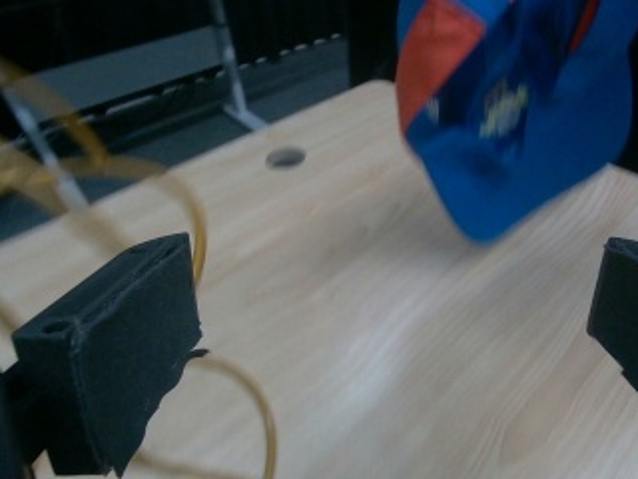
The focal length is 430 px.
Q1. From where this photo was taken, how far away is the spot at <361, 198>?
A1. about 46.9 cm

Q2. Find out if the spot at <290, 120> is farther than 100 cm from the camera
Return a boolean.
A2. false

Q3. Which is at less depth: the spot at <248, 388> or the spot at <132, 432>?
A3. the spot at <132, 432>

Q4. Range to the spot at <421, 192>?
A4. about 46.8 cm

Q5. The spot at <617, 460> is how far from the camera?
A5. about 25.0 cm

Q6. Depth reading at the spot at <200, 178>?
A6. about 52.6 cm

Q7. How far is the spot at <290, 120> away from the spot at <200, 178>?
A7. about 16.5 cm

